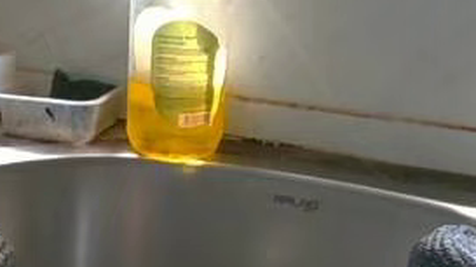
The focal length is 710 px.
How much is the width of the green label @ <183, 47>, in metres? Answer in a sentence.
The green label @ <183, 47> is approximately 0.040 m in width.
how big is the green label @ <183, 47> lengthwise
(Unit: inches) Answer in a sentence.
The actual length of the green label @ <183, 47> is close to 2.7 in.
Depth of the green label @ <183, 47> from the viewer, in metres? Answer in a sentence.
From the lens, the green label @ <183, 47> is about 0.456 m away.
